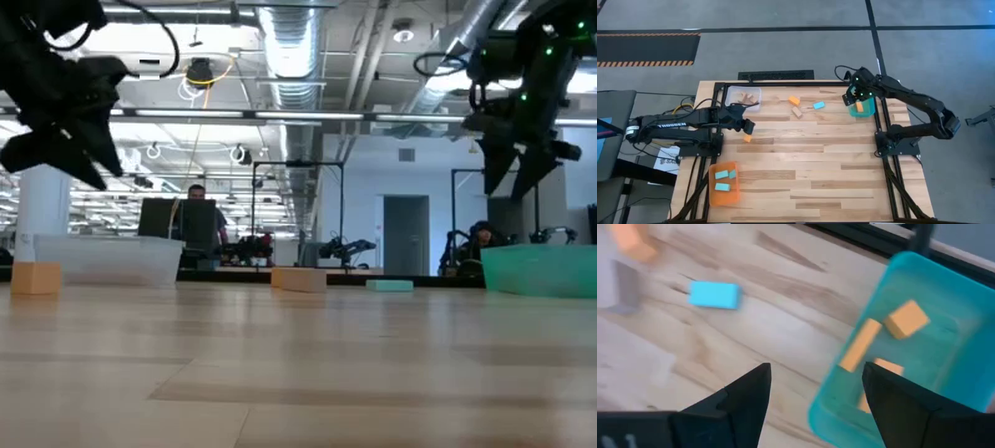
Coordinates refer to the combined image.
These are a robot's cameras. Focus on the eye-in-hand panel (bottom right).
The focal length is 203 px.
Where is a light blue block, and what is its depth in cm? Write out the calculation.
Pixel: (714, 294)
Endpoints: (689, 293), (741, 297)
Size in pixels = sqrt((741 - 689)^2 + (297 - 293)^2) = 52 px
Physical size: about 6.6 cm
Distance from the camera = focal length * physical size / size in pixels = 203 * 6.6 / 52 = 25.8 cm
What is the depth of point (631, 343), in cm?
27.2
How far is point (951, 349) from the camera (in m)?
0.23
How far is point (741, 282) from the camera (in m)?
0.27
